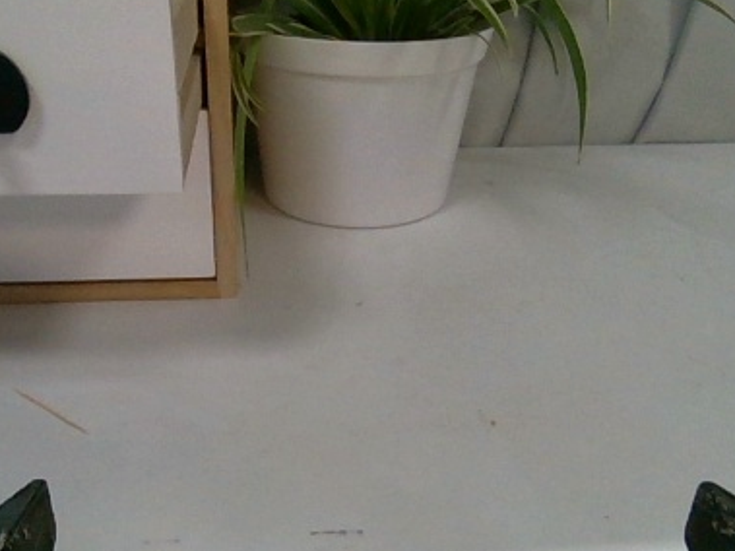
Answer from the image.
how far is the spot at pixel 662,323 from the spot at pixel 584,367 in real life
(1) 0.14 meters
(2) 0.08 meters
(3) 0.25 meters
(4) 0.04 meters
Answer: 2
Would you say the spot at pixel 662,323 or the spot at pixel 629,387 is farther from the camera?
(1) the spot at pixel 662,323
(2) the spot at pixel 629,387
Answer: 1
distance from camera to the spot at pixel 334,49?
(1) 0.47 meters
(2) 0.31 meters
Answer: 1
is the spot at pixel 72,375 closer than 0.65 meters to the camera
(1) No
(2) Yes
Answer: 2
Where along the depth axis is the spot at pixel 520,451, counting from the camera?
(1) 0.56 meters
(2) 0.21 meters
(3) 0.35 meters
Answer: 3
For my depth test, please say which of the spot at pixel 483,449 and the spot at pixel 584,367 is the farther object.
(1) the spot at pixel 483,449
(2) the spot at pixel 584,367
Answer: 2
Could you work out the distance between the spot at pixel 483,449 and the spot at pixel 334,49?
(1) 0.26 meters
(2) 0.16 meters
(3) 0.41 meters
Answer: 1
How far is the spot at pixel 520,451 to the spot at pixel 629,387?
(1) 0.06 meters
(2) 0.08 meters
Answer: 2
